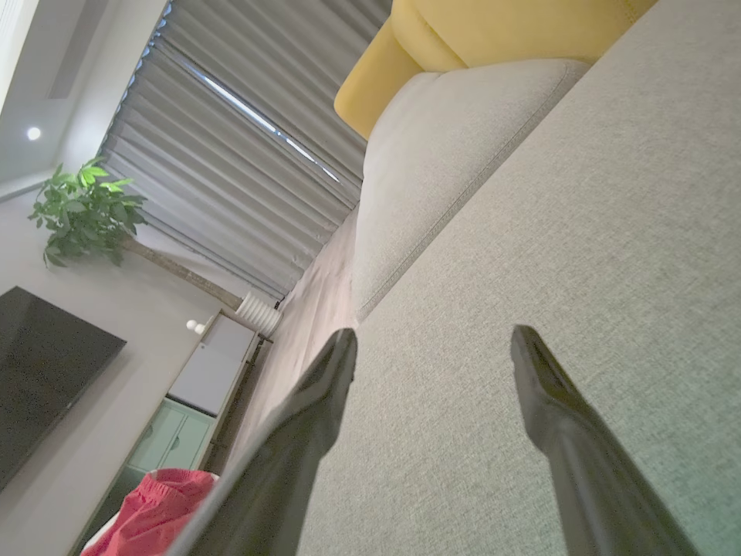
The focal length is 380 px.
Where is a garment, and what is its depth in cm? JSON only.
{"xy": [152, 514], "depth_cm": 40.7}
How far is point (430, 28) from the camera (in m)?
1.38
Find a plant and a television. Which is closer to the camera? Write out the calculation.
Plant: pixel (84, 212), depth ~ 265.2 cm
Television: pixel (5, 393), depth ~ 187.5 cm
Depths: 187.5 < 265.2
Closer to the camera: television
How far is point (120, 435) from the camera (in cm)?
221.6
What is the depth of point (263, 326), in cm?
331.6
